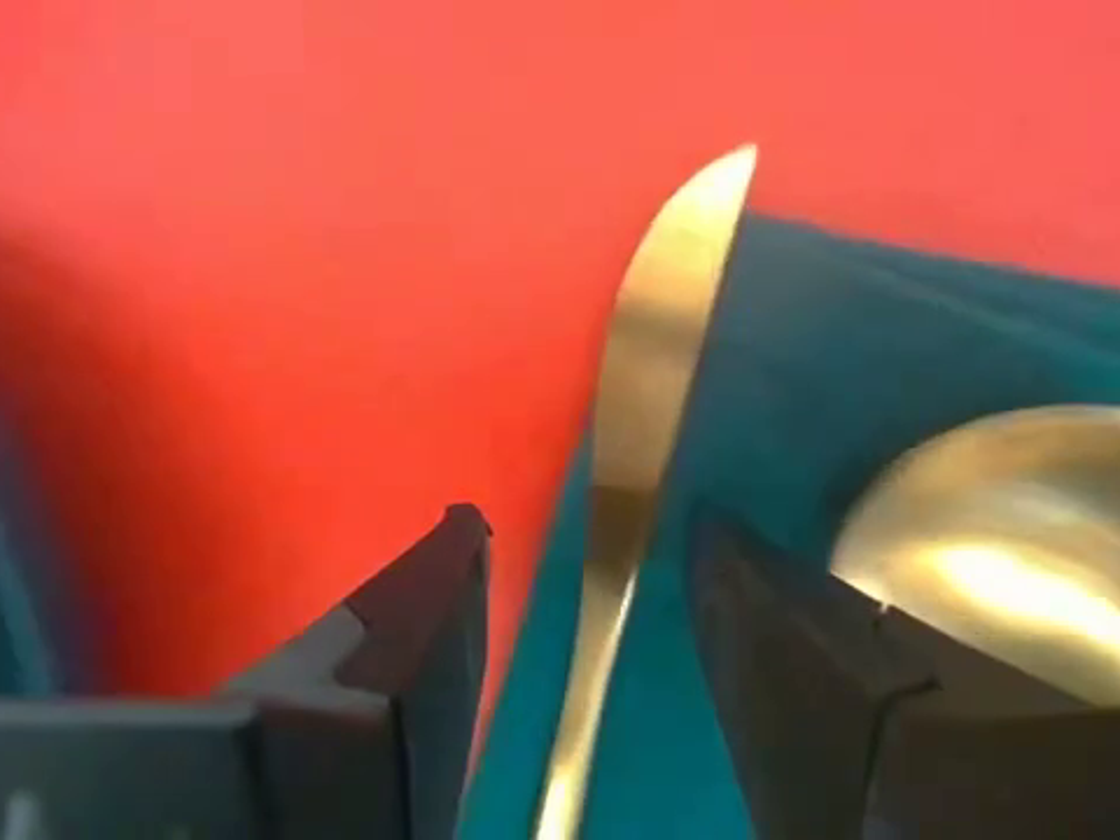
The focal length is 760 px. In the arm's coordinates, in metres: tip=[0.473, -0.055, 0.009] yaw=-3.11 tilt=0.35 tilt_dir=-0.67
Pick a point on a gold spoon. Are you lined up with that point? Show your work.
Gold spoon: at (1016, 549)
Going straight down, the gripper lands at: (603, 543)
Error right in the picture ≈ 0.055 m
Error up in the picture ≈ 0.002 m
Picture right, in the arm's axes = (cos(yaw), sin(yaw)) = (cos(-3.11), sin(-3.11)) = (-1.000, -0.032)
Picture up, in the arm's axes = (-sin(yaw), cos(yaw)) = (0.032, -1.000)
Move = error right × picture right + error up × picture up = 0.055 × (-1.000, -0.032) + 0.002 × (0.032, -1.000) = (-0.055, -0.004) m
New position = tip + move = (0.473, -0.055) + (-0.055, -0.004) = (0.418, -0.059) m
Length of the move = √((-0.055)² + (-0.004)²) = 0.055 m
Lined up (within 0.02 m)? 0.055 ≥ 0.02, so no
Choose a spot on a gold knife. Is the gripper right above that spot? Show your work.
Gold knife: at (633, 421)
Going straight down, the gripper lands at: (603, 543)
Error right in the picture ≈ 0.005 m
Error up in the picture ≈ 0.018 m
Picture right, in the arm's axes = (cos(yaw), sin(yaw)) = (cos(-3.11), sin(-3.11)) = (-1.000, -0.032)
Picture up, in the arm's axes = (-sin(yaw), cos(yaw)) = (0.032, -1.000)
Move = error right × picture right + error up × picture up = 0.005 × (-1.000, -0.032) + 0.018 × (0.032, -1.000) = (-0.004, -0.018) m
New position = tip + move = (0.473, -0.055) + (-0.004, -0.018) = (0.469, -0.073) m
Length of the move = √((-0.004)² + (-0.018)²) = 0.018 m
Lined up (within 0.02 m)? 0.018 < 0.02, so yes
